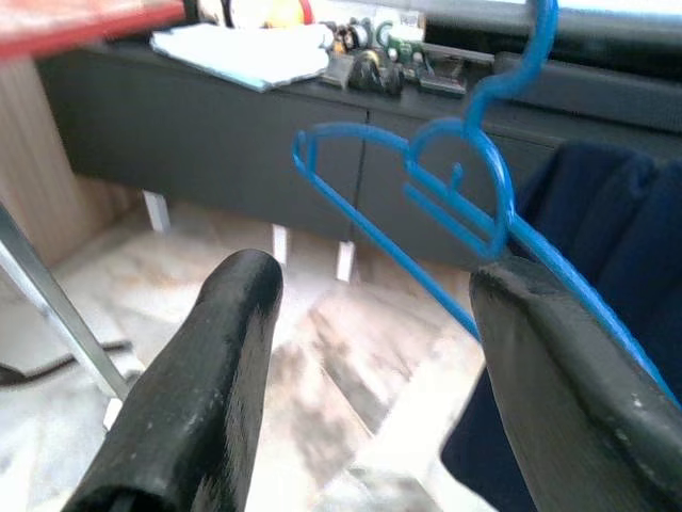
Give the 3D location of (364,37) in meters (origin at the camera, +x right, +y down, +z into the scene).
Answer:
(0.048, -0.551, 1.090)

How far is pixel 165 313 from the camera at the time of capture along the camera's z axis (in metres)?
1.082

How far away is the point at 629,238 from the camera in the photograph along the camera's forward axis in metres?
0.326

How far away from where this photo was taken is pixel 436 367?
1.048m

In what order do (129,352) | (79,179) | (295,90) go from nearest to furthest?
(295,90), (129,352), (79,179)

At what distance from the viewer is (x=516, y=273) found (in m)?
0.087

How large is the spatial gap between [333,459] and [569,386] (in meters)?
0.881

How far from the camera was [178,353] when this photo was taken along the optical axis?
63 millimetres

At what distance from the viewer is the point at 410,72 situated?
0.949m

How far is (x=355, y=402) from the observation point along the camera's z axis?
95.5cm

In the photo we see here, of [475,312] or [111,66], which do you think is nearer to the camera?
[475,312]

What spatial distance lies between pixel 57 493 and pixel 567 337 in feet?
3.175

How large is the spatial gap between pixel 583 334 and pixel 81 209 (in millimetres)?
1372

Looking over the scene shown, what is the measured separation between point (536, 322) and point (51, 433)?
3.363 ft

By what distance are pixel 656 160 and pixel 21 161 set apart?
1.204 meters

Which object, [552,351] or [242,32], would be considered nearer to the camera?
[552,351]

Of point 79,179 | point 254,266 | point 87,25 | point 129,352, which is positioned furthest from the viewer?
point 79,179

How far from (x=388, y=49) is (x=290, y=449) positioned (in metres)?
0.964

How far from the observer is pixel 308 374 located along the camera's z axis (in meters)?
0.994

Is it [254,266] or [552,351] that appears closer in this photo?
[552,351]

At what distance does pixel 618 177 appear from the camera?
32.5 cm

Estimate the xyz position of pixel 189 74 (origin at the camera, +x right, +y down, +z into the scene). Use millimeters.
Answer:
(-320, -371, 878)

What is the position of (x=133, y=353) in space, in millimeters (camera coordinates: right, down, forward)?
(-483, 222, 982)
